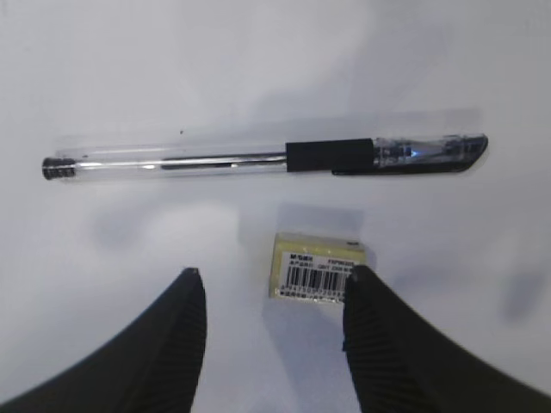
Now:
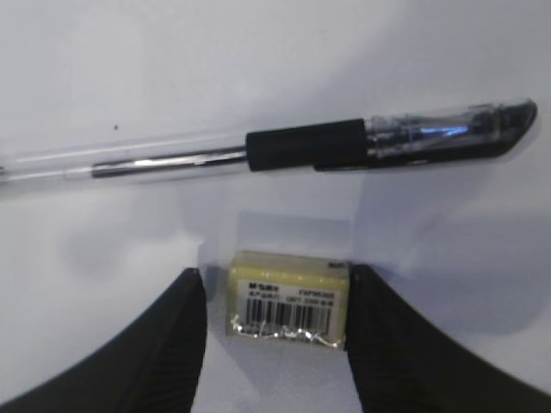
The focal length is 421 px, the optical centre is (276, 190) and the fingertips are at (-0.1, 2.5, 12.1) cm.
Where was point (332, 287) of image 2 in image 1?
[352, 258]
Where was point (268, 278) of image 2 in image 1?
[305, 251]
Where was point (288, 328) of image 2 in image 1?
[318, 289]
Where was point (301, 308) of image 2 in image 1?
[329, 274]
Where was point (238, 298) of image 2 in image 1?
[281, 266]
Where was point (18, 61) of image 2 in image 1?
[108, 71]
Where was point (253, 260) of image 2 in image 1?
[291, 238]
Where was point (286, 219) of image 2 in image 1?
[313, 209]
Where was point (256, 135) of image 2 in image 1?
[292, 145]
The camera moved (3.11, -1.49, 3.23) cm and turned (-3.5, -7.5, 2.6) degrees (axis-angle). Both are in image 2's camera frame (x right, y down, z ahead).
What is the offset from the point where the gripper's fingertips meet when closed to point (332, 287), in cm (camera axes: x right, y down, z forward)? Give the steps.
Match in image 1: (352, 258)
Lens distortion: small
With the camera's turn undone = (352, 258) rotated by (3.5, 7.5, -2.6) degrees = (412, 229)
Shift in x = 412 - 332 = 80 px
Pixels from centre = 412 - 276 = 136 px
Depth = (focal length * move right - pixels from centre * move ahead) / shift = (421 * 3.11 - 136 * 3.23) / 80 = (1309.31 - 439.28) / 80 = 870.03 / 80 = 10.9 cm
Right of the camera = (x - centre x) * depth / focal length = (332 - 276) * 10.9 / 421 = 1.4 cm
Down from the camera = (y - centre y) * depth / focal length = (287 - 190) * 10.9 / 421 = 2.5 cm
Offset = (right, down, depth) - fingertips = (1.4, 2.5, 10.9) - (-0.1, 2.5, 12.1) = (1.5, 0.0, -1.2) cm
Would the fingertips close on that exact spot? yes
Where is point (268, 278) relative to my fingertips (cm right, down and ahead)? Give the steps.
Match in image 1: (305, 251)
Lens distortion: small
With the camera's turn undone = (305, 251) rotated by (3.5, 7.5, -2.6) degrees = (363, 223)
Shift in x = 363 - 268 = 95 px
Pixels from centre = 363 - 276 = 87 px
Depth = (focal length * move right - pixels from centre * move ahead) / shift = (421 * 3.11 - 87 * 3.23) / 95 = (1309.31 - 281.01) / 95 = 1028.3 / 95 = 10.8 cm
Right of the camera = (x - centre x) * depth / focal length = (268 - 276) * 10.8 / 421 = -0.2 cm
Down from the camera = (y - centre y) * depth / focal length = (278 - 190) * 10.8 / 421 = 2.3 cm
Offset = (right, down, depth) - fingertips = (-0.2, 2.3, 10.8) - (-0.1, 2.5, 12.1) = (-0.1, -0.2, -1.3) cm
Would the fingertips close on that exact spot? yes
